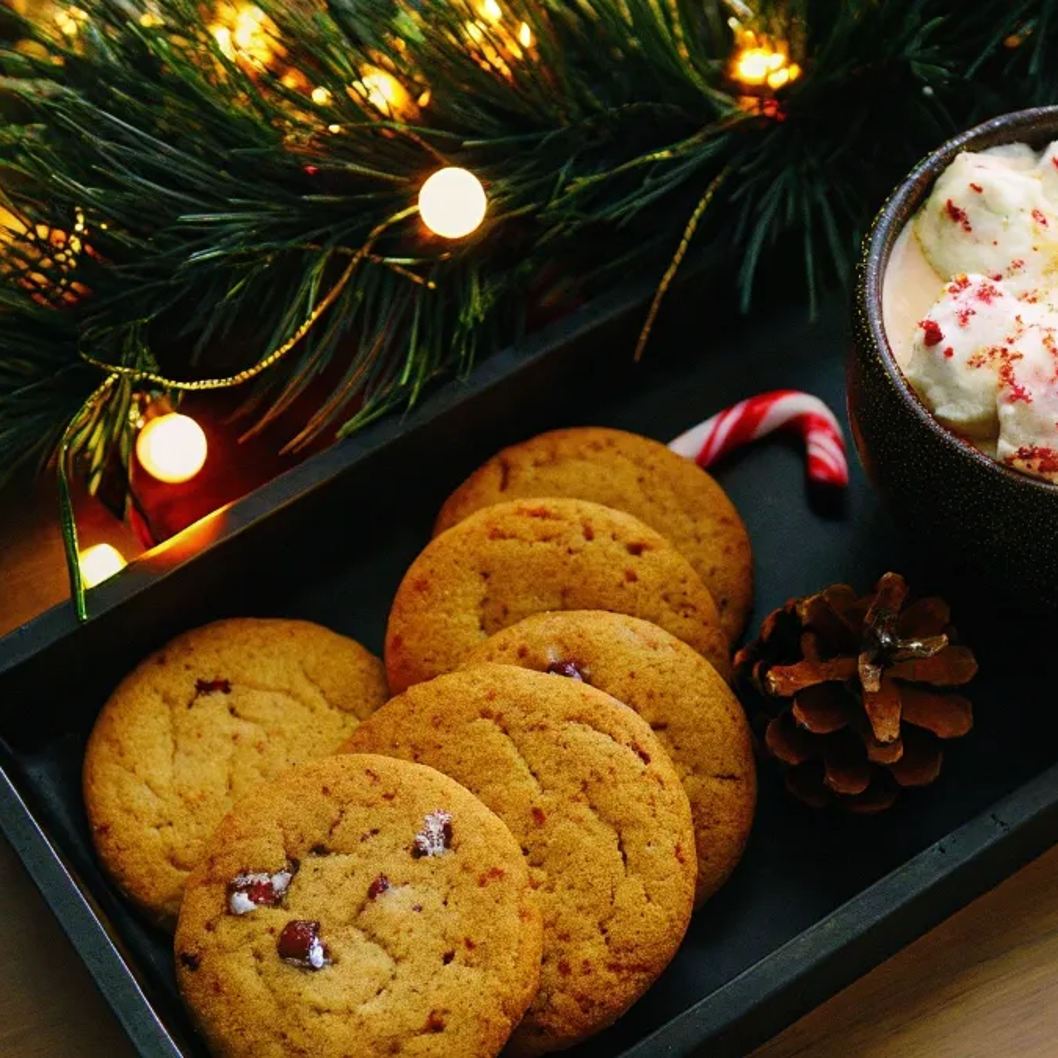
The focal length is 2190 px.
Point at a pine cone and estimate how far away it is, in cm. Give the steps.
Location: (859, 693)
Edges: (815, 806), (903, 580)
Span in the image = sqrt((903 - 815)^2 + (806 - 580)^2) = 243 px
Actual span ≈ 4.8 cm
Distance = focal length * actual span / span in the image = 2190 * 4.8 / 243 = 43.3 cm
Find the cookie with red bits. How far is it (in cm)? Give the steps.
Location: (539, 580)
Edges: (392, 602), (690, 568)
Span in the image = sqrt((690 - 392)^2 + (602 - 568)^2) = 300 px
Actual span ≈ 6.2 cm
Distance = focal length * actual span / span in the image = 2190 * 6.2 / 300 = 45.3 cm
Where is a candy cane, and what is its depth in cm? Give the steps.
Location: (764, 425)
Edges: (670, 442), (842, 436)
Span in the image = sqrt((842 - 670)^2 + (442 - 436)^2) = 172 px
Actual span ≈ 3.8 cm
Distance = focal length * actual span / span in the image = 2190 * 3.8 / 172 = 48.4 cm
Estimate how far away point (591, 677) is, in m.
0.43
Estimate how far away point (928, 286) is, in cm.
42.1
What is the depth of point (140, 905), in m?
0.43
